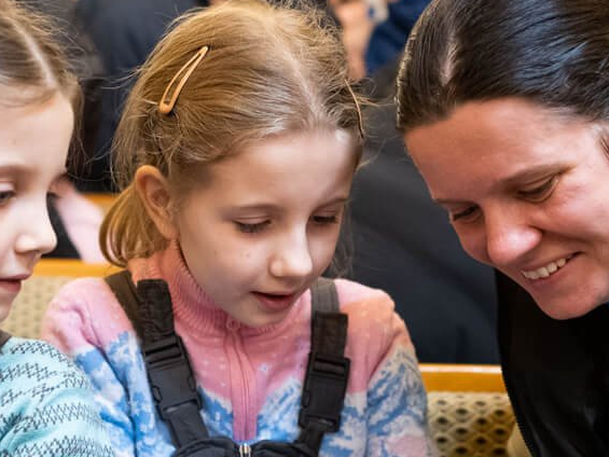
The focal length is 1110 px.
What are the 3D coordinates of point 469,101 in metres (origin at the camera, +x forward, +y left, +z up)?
(1.31, -0.19, 0.14)

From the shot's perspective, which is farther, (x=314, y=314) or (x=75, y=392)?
(x=314, y=314)

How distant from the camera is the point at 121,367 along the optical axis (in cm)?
153

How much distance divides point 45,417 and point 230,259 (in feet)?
1.13

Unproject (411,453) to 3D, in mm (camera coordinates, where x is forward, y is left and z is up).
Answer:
(1570, -153, -322)

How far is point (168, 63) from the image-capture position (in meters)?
1.62

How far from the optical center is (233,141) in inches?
57.4

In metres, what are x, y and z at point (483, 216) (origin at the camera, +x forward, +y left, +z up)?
(1.38, -0.22, 0.01)

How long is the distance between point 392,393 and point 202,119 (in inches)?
18.8

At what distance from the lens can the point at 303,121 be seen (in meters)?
1.47

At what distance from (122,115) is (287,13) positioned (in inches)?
11.9

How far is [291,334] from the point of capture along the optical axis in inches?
63.1

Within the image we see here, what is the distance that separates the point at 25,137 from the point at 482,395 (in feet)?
3.02

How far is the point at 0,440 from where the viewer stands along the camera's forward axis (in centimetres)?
121

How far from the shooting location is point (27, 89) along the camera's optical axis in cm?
128

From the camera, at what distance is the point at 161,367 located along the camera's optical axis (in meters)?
1.52

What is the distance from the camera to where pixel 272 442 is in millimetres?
1504

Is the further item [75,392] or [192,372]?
[192,372]

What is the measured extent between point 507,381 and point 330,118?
449mm

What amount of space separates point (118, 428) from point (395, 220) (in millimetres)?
844
